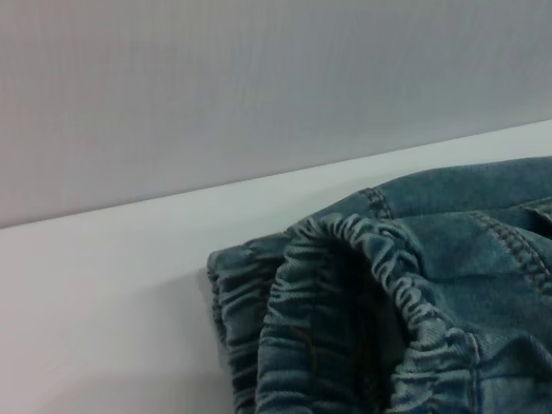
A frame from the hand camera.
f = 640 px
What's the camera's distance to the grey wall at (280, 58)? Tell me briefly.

Depth: 0.281 m.

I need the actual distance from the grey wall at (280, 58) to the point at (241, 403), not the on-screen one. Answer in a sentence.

They're about 0.146 m apart.

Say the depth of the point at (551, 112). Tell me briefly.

Somewhere near 0.387 m.

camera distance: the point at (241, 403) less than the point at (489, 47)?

Yes

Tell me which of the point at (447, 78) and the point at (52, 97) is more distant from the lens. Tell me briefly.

The point at (447, 78), by depth.

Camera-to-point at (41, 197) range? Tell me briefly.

0.296 m, roughly.

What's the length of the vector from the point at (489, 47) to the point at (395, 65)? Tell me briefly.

Estimated: 0.053 m.

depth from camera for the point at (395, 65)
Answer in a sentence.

It's about 0.309 m away.

